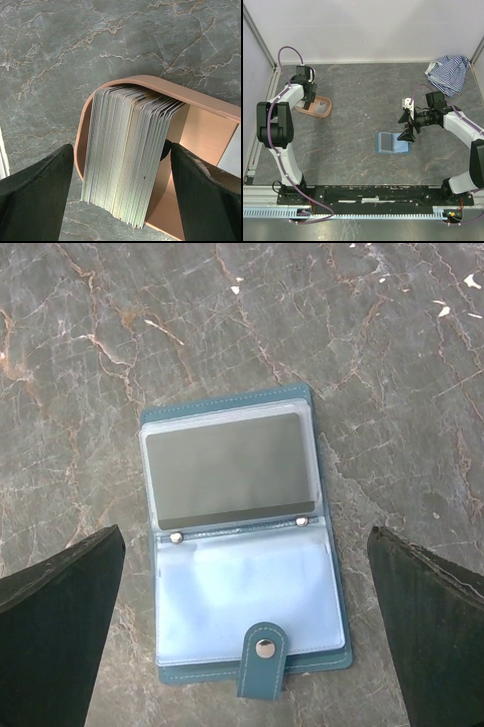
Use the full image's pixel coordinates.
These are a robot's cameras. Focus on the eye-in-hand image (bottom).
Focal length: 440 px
the card holder at (242, 546) real width	10.2 centimeters
the card holder at (242, 546) distance from viewpoint	23.8 centimeters
the card holder at (242, 546) longest dimension	16.6 centimeters
